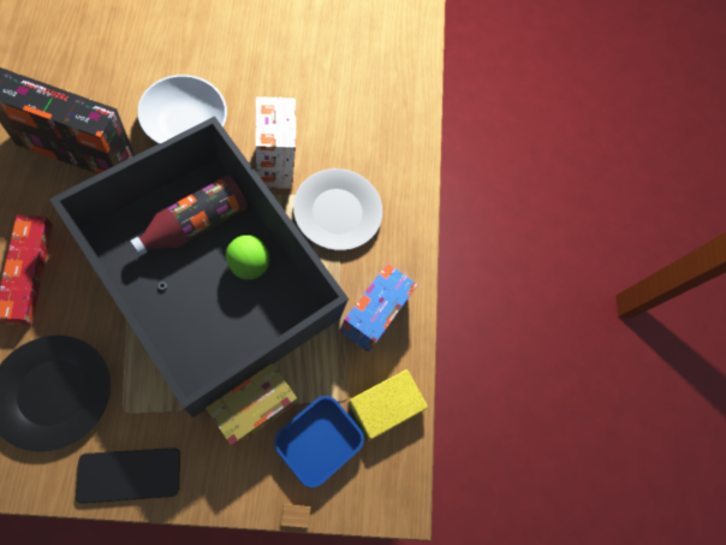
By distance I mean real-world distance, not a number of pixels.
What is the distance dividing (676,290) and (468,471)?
82.7cm

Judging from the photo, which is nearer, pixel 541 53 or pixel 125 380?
pixel 125 380

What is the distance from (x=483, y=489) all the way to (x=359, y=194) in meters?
1.11

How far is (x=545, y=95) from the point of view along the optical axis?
2393 mm

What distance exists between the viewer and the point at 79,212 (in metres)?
1.04

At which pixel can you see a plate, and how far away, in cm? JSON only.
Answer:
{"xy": [338, 208], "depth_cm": 117.0}

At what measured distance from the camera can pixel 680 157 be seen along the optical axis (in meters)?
2.39

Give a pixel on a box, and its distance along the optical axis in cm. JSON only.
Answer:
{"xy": [275, 141], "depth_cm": 103.5}

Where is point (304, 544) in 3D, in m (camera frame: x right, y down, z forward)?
(-0.164, 0.765, 1.735)

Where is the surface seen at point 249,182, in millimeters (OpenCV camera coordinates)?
(-198, -157, 1072)

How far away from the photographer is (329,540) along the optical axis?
5.733 ft

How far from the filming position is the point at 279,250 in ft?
3.69

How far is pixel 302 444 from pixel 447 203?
1328 mm

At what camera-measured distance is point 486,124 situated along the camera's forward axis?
7.569 ft

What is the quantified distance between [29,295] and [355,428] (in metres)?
0.58

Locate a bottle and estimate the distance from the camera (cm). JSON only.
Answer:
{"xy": [192, 215], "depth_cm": 105.5}

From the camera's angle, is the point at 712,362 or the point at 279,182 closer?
the point at 279,182

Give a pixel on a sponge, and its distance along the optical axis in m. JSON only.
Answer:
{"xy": [387, 404], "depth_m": 1.028}

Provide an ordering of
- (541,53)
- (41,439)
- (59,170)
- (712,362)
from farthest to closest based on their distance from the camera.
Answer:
(541,53)
(712,362)
(59,170)
(41,439)

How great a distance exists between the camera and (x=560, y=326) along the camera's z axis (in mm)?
2072

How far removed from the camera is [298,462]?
1.01 metres
